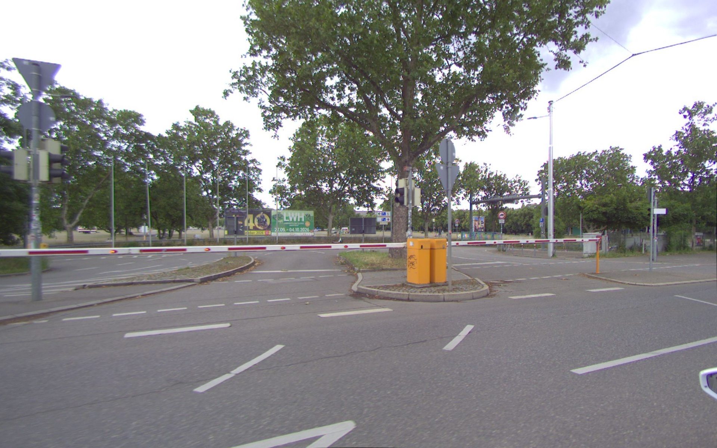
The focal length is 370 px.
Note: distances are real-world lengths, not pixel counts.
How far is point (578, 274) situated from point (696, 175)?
25087 mm

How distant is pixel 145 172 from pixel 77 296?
3183 centimetres

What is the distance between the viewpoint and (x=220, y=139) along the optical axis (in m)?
37.5

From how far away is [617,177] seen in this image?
54182mm

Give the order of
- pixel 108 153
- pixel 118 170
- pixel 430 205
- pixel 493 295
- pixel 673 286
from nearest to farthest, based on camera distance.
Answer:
1. pixel 493 295
2. pixel 673 286
3. pixel 108 153
4. pixel 118 170
5. pixel 430 205

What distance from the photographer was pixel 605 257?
21.0 metres

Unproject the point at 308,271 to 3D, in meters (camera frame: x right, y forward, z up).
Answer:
(-1.88, 13.14, -1.52)

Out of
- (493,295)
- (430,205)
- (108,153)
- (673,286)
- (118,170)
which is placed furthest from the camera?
(430,205)

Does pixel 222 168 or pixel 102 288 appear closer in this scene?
pixel 102 288

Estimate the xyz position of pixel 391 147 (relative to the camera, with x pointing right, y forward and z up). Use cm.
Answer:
(115, 1397, 288)

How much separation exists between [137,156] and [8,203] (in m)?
23.0

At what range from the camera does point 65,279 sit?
11.1m

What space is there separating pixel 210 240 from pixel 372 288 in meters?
34.8

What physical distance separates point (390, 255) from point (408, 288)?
6873 mm

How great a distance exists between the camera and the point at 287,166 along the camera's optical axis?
138 ft

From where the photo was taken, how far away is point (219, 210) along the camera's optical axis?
40.5 m

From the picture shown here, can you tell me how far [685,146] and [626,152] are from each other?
31853 mm

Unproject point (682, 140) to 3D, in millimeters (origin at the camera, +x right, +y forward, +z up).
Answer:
(24043, 27565, 6238)

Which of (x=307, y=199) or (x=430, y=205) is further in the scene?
(x=430, y=205)

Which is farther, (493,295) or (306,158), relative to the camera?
(306,158)

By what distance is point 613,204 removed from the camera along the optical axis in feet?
80.6

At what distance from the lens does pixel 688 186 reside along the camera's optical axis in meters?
30.0

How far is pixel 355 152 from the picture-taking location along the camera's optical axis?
41.4 metres
